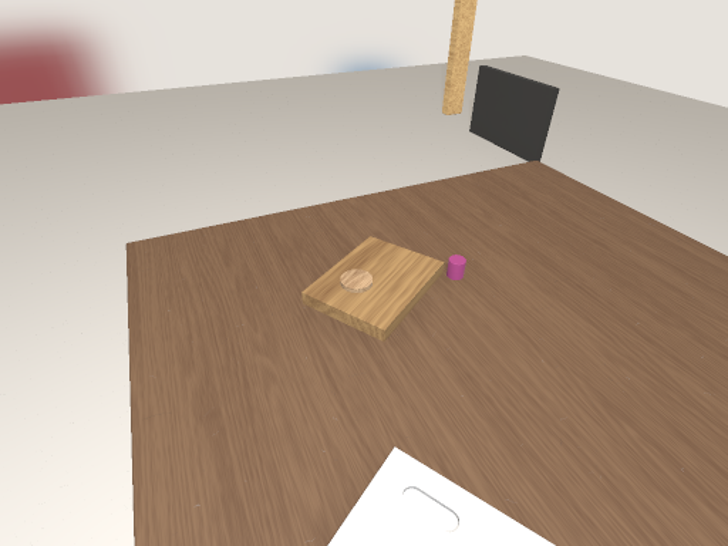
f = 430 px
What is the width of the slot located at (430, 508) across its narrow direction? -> 2.0 centimetres
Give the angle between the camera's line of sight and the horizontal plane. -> 37 degrees
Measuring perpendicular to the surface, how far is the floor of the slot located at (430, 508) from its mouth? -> 0.5 centimetres
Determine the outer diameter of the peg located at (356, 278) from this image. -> 4.9 centimetres
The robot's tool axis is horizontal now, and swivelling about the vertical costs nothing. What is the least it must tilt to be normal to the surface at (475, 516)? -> 90 degrees
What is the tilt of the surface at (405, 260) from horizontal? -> 0 degrees
